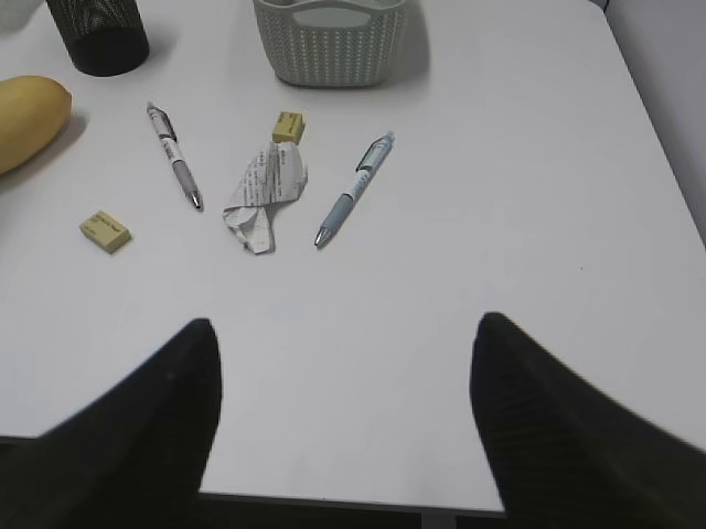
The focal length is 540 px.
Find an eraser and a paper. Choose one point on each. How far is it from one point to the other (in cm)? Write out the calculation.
Eraser: at (102, 228), depth ≈ 41.0 cm
Paper: at (276, 175), depth ≈ 42.9 cm
Difference in the image plane ≈ 13.5 cm
Depth difference = 42.9 - 41.0 = 1.9 cm
Total distance = √(difference in the image plane² + depth difference²) = √(13.5² + 1.9²) = 13.6 cm
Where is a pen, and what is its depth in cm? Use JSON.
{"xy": [381, 148], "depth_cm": 47.7}
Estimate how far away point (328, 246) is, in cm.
41.7
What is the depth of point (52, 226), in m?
0.424
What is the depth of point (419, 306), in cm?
38.5
